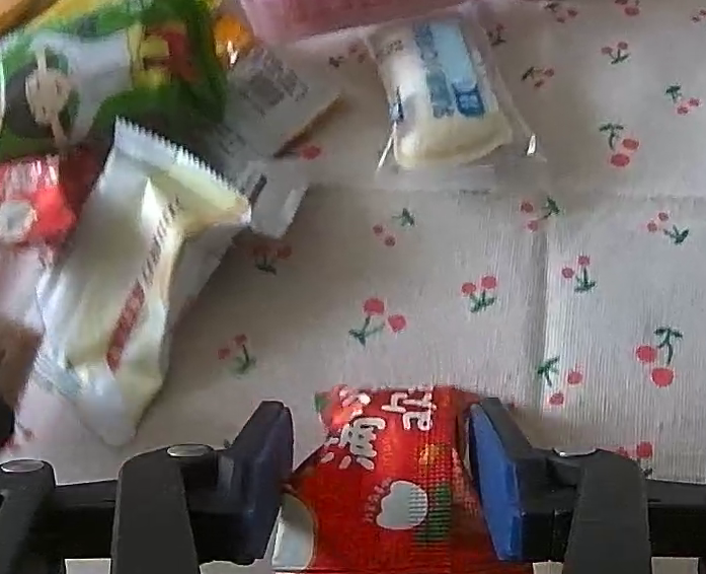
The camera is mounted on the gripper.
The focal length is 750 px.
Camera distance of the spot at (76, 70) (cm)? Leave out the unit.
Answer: 23.5
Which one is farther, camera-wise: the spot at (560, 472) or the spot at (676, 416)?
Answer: spot at (676, 416)
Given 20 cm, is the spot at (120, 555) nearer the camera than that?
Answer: Yep
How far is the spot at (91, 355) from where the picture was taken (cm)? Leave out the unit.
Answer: 22.5
